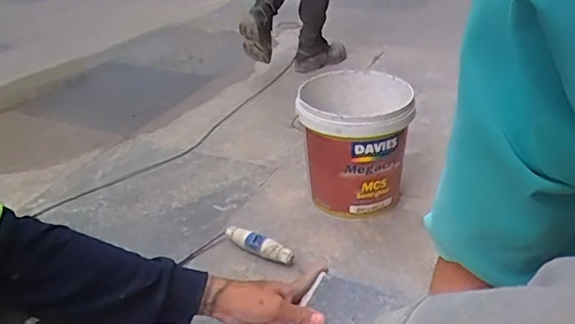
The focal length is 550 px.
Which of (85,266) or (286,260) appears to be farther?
(286,260)

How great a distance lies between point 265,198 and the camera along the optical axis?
155.3 centimetres

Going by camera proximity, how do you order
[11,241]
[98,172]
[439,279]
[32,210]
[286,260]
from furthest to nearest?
[98,172] → [32,210] → [286,260] → [11,241] → [439,279]

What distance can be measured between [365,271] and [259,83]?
1206 millimetres

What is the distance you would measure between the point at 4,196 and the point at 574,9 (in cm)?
185.8

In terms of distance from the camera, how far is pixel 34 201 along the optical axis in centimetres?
159.3

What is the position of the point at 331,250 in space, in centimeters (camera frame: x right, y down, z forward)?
(10.9, 21.6, 134.2)

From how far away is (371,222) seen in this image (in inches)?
55.65

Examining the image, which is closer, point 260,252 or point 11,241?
point 11,241

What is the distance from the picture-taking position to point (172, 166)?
5.643 feet

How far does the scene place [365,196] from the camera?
1393 mm

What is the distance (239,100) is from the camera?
84.59 inches

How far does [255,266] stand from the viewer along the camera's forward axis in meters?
1.293

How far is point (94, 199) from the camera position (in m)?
1.604

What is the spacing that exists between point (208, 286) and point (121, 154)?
4.284 ft

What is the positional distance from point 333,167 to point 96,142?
96.1 centimetres

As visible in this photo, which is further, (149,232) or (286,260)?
(149,232)

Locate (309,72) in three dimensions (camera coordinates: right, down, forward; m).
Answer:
(0.103, -0.410, 2.515)

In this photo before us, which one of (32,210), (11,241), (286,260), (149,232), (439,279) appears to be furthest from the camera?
(32,210)

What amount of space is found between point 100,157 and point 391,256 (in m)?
1.060

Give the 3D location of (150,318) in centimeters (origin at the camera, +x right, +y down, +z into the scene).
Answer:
(-16.0, 18.3, 63.9)

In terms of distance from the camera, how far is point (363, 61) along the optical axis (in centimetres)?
281.0

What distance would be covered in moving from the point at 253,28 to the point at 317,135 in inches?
44.56
